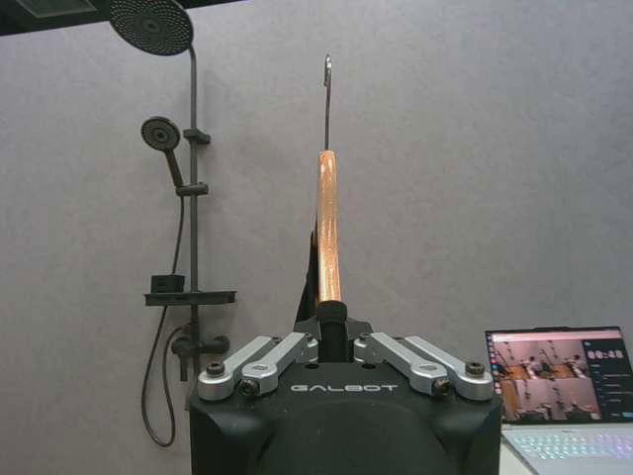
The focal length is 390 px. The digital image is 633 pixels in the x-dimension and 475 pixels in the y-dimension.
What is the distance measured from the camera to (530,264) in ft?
3.899

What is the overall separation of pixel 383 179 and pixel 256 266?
51.2 cm

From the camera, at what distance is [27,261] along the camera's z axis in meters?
1.448

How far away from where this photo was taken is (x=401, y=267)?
1.243 meters

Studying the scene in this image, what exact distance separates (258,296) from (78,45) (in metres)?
1.214

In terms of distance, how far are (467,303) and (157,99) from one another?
129.3 cm

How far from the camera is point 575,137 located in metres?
1.202

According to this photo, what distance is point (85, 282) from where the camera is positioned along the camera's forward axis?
1404mm

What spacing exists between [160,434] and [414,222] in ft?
3.651

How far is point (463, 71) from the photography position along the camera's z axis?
1.269 m

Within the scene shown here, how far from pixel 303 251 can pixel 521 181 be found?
0.729 metres

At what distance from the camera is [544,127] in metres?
1.218

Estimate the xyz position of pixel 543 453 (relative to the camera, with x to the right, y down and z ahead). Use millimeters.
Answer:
(492, 454, 820)

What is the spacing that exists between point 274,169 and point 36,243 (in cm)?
95.3

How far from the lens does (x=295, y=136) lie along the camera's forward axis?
1332 mm

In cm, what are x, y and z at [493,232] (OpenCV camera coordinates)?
(56.6, -2.6, 121.2)

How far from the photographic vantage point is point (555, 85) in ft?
4.014

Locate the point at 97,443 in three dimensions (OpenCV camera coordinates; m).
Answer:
(-0.749, 0.709, 1.340)

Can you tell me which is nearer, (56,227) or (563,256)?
(563,256)
